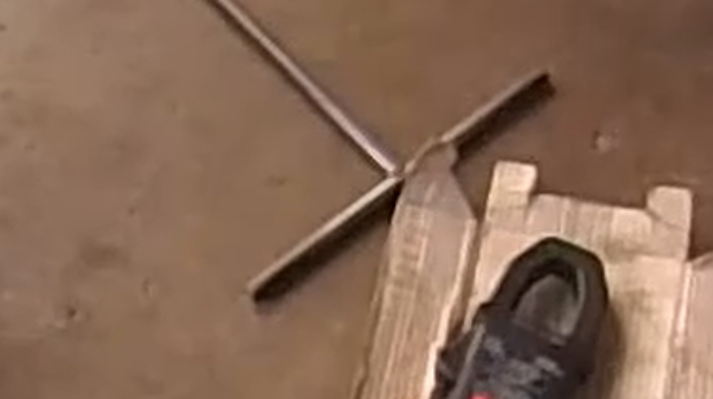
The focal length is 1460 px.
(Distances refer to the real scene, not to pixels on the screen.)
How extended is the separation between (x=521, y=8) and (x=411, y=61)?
0.070 meters

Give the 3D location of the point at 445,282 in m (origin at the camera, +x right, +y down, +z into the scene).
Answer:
(0.043, 0.040, 0.729)

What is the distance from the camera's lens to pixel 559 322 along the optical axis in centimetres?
71.7

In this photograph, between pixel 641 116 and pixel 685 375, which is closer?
pixel 685 375

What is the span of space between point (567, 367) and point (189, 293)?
0.184 meters

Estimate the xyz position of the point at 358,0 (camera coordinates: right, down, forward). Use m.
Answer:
(0.001, -0.111, 0.814)

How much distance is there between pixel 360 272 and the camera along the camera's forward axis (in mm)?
728

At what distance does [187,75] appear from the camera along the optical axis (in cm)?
79.1

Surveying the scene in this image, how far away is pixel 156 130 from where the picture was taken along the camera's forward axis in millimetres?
772

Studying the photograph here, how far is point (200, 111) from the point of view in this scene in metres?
0.779

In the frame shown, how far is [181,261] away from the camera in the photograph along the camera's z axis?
0.731 meters

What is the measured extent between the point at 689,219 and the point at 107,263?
28.6 centimetres

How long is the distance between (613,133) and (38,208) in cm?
30.1

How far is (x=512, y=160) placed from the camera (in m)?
0.756

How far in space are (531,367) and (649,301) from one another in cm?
8.0

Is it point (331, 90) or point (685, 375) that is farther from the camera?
point (331, 90)

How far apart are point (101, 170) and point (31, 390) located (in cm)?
12.6

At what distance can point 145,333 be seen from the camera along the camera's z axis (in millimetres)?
714

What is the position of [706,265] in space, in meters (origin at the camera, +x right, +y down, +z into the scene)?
(0.168, 0.031, 0.732)

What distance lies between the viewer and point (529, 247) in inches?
28.74
